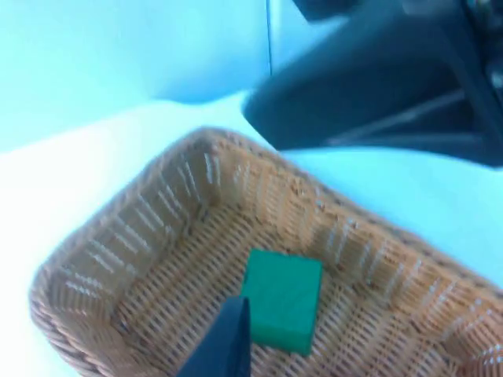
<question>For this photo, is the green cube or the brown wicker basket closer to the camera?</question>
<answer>the green cube</answer>
